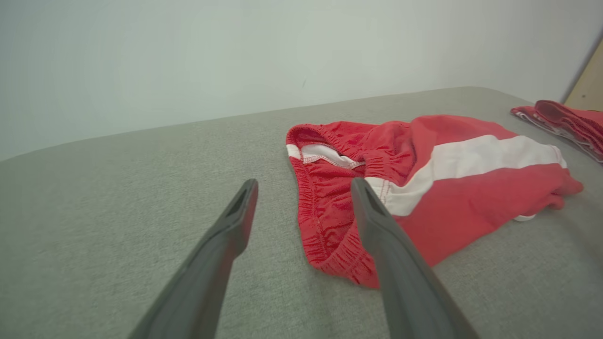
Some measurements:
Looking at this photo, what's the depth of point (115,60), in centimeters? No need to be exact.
It's 43 centimeters away.
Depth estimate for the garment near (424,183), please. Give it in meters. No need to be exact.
I'd estimate 0.16 meters.
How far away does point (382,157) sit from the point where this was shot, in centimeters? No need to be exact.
Approximately 18 centimeters.
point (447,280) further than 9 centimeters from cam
yes
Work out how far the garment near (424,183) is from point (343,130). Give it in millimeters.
Estimated: 140 millimeters.
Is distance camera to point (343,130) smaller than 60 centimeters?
yes
